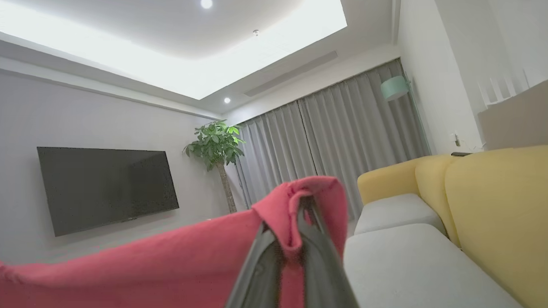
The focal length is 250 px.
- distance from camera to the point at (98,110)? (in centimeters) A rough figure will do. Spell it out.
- two hundred sixty-two centimetres
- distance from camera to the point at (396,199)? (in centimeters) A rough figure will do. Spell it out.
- two hundred twenty-two centimetres
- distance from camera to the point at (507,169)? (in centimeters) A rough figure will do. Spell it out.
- sixty-four centimetres
